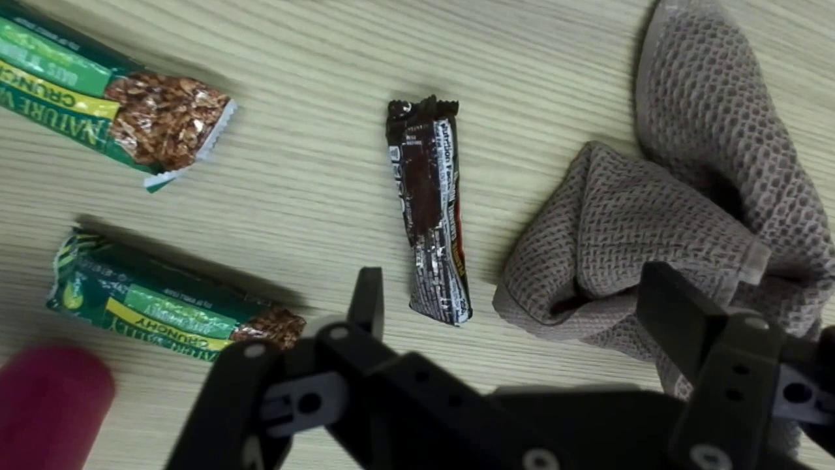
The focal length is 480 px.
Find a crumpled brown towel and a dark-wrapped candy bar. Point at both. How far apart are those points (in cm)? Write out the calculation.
Crumpled brown towel: pixel (659, 222), depth ≈ 21.9 cm
Dark-wrapped candy bar: pixel (430, 208), depth ≈ 23.4 cm
Gap across the image ≈ 10.5 cm
Depth gap = 23.4 − 21.9 = 1.5 cm
Total distance = √(gap across the image² + depth gap²) = √(10.5² + 1.5²) = 10.6 cm
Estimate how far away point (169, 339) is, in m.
0.246
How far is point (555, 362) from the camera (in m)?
0.320
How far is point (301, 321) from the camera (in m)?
0.267
